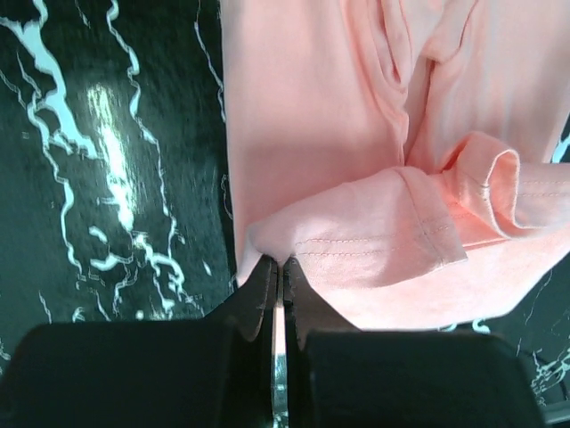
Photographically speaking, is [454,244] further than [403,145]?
No

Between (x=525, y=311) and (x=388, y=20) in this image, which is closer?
(x=388, y=20)

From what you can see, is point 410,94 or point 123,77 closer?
point 123,77

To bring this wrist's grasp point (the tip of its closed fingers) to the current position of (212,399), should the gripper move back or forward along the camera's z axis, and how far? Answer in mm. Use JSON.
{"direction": "back", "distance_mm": 115}

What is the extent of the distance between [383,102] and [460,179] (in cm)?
5.8

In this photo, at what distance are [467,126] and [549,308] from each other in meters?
0.248

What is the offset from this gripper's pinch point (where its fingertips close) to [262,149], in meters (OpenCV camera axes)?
(-0.011, -0.057, 0.044)

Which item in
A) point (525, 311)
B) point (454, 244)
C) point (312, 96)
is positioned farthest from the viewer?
point (525, 311)

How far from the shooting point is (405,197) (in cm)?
16.6

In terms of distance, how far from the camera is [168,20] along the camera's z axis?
16.0cm

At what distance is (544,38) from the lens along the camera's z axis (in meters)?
0.201

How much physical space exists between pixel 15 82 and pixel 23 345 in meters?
0.177

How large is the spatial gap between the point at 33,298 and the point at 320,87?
0.705 feet

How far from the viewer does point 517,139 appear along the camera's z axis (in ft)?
0.741

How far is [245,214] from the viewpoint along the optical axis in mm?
211

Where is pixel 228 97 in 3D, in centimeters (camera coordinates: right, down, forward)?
(-3.0, -6.2, 17.9)

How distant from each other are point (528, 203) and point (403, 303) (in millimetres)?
96

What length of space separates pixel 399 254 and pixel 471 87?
0.386ft

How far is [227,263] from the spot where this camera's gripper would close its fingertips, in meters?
0.093

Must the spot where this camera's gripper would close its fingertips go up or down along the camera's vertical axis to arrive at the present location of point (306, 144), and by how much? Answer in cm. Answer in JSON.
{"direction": "up", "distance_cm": 6.0}

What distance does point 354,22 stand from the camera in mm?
165

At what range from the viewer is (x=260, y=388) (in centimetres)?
6.4

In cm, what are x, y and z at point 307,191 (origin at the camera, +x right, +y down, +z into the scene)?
(1.3, -1.5, 20.8)

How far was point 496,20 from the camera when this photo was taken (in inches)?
7.49

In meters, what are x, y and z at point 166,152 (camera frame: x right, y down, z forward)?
(-0.066, -0.035, 0.189)

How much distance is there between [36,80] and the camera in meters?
0.160

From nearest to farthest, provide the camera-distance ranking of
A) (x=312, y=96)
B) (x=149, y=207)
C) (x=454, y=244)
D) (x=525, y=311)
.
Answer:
(x=454, y=244) < (x=312, y=96) < (x=149, y=207) < (x=525, y=311)
